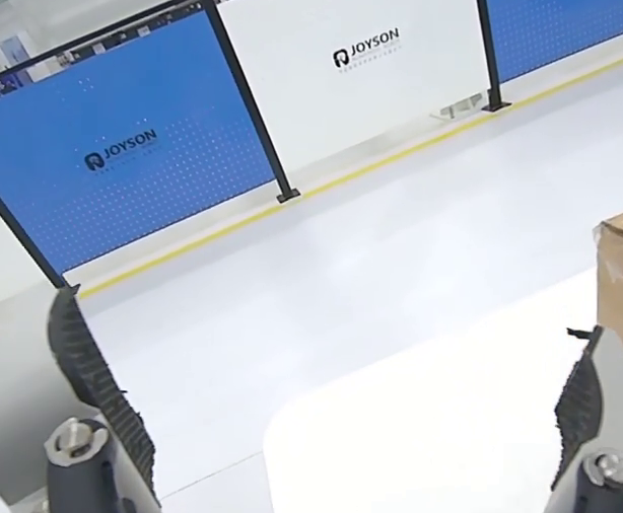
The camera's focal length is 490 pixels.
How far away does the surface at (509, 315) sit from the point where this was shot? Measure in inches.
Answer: 18.2 inches
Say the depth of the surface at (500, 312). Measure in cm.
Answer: 47.0 centimetres
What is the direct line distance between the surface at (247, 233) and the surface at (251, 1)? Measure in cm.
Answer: 115.4 centimetres
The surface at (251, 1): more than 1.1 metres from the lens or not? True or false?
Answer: true
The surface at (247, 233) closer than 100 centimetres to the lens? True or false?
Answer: false
